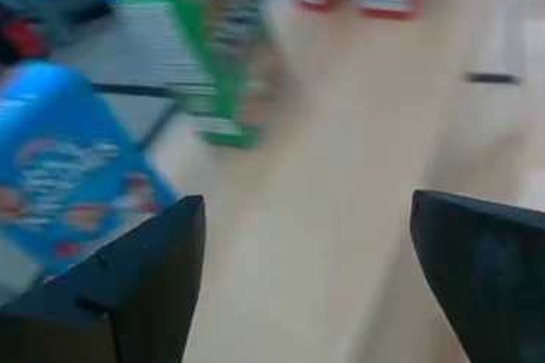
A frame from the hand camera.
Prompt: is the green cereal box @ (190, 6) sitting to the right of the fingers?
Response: no

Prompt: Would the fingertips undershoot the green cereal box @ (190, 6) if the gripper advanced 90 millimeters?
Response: yes

